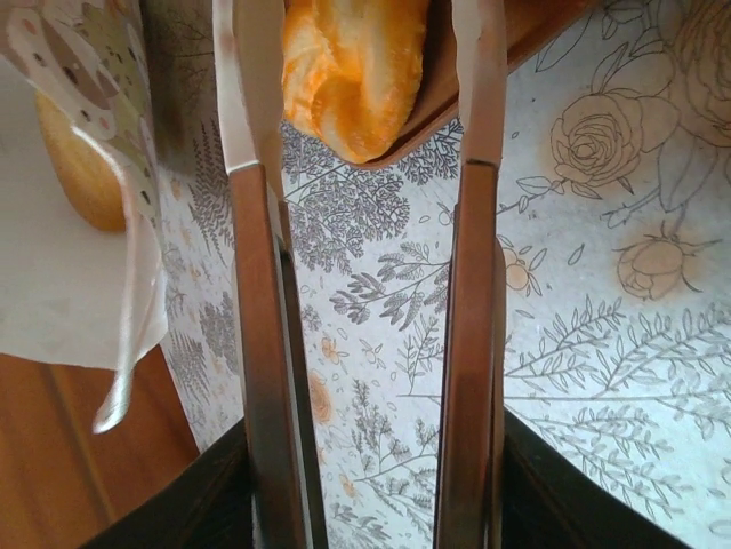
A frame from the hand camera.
Question: How far away from the viewer does the orange bread located at 354,69 sit?
Answer: 6.0 inches.

Question: What's the length of the vector from point 25,233 to the orange bread located at 354,69?
Answer: 9.2 inches.

Question: What is the distance between the camera and point 270,383?
Answer: 2.9 inches.

